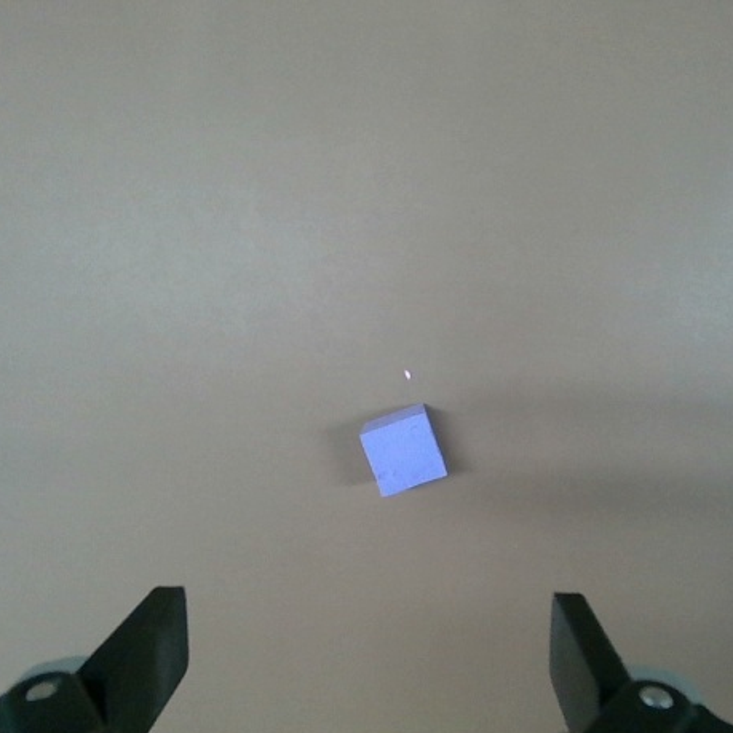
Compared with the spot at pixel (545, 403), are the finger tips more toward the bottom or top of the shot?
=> Bottom.
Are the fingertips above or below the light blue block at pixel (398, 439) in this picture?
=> Below.
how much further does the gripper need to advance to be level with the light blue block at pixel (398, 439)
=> ~38.2 cm.
